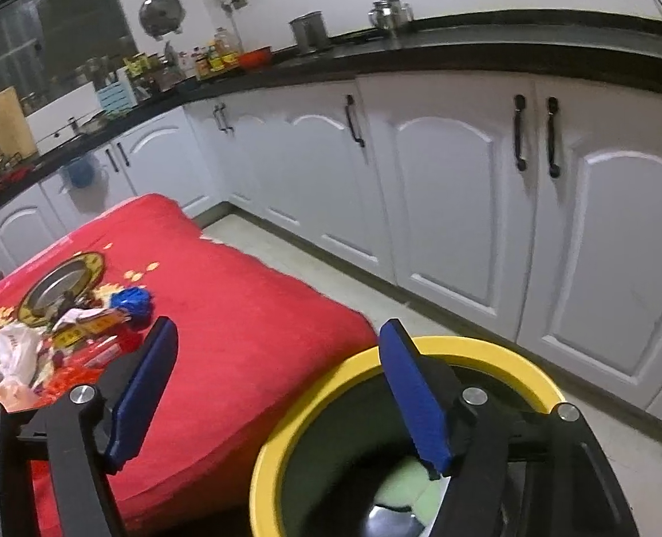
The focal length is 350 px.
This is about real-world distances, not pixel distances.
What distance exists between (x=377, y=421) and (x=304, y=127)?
800 millimetres

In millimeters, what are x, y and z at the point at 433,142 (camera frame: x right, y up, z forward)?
(205, 237, 630)

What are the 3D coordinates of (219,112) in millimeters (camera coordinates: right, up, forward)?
(-436, 624, 1260)

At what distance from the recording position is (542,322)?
652mm

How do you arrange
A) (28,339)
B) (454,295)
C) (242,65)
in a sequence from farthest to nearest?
(242,65), (454,295), (28,339)

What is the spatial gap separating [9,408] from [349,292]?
104.8cm

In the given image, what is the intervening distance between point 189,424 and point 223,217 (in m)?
1.77

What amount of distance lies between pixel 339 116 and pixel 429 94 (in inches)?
10.92

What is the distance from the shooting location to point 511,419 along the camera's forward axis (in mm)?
76

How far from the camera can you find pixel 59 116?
1500 millimetres

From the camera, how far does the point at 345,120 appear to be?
0.78m

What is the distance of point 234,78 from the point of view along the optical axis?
1033 mm

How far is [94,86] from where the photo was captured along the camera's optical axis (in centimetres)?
157.4

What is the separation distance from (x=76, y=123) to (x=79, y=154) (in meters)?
0.57

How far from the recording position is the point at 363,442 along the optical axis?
0.36 meters

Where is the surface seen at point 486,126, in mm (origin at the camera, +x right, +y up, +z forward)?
(270, 229, 517)

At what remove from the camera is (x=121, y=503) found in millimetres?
200

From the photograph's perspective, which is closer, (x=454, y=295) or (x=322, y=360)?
(x=322, y=360)

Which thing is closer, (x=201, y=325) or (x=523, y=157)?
(x=201, y=325)

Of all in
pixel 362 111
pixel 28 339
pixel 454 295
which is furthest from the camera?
pixel 454 295

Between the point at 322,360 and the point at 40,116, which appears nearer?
the point at 322,360

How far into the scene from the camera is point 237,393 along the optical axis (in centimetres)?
27.7

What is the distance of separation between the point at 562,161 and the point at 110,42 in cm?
240.0
